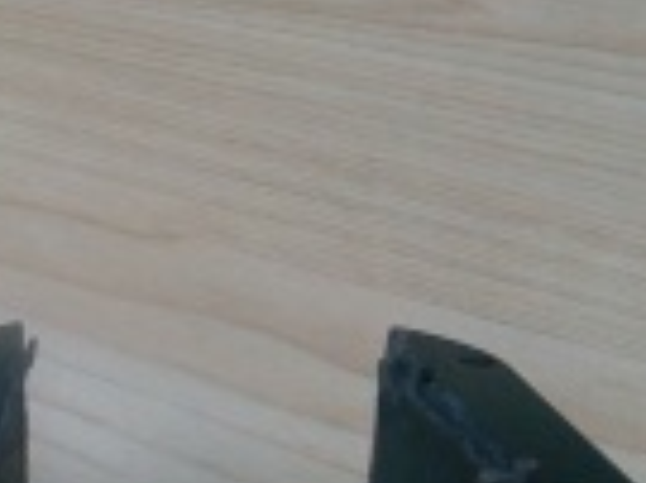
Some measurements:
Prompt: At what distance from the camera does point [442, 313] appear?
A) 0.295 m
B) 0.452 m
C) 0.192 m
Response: C

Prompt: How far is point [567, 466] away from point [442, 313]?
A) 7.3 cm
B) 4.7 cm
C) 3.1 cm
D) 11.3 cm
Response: D

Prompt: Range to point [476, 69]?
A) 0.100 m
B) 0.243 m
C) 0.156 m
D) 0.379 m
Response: B

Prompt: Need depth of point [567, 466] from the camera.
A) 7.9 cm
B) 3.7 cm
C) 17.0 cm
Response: A

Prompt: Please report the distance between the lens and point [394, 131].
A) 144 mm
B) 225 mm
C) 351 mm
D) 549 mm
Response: B

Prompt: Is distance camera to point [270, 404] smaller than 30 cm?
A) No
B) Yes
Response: B

